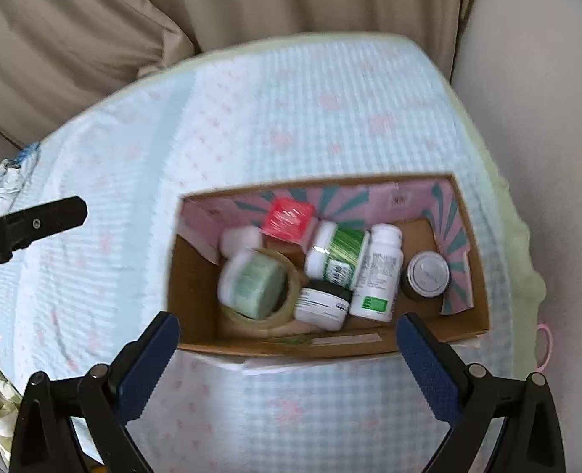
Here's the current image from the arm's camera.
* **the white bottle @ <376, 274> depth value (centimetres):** 26
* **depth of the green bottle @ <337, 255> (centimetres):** 26
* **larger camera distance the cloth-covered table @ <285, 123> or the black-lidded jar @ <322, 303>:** cloth-covered table
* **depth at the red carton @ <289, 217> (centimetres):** 24
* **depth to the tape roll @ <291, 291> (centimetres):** 28
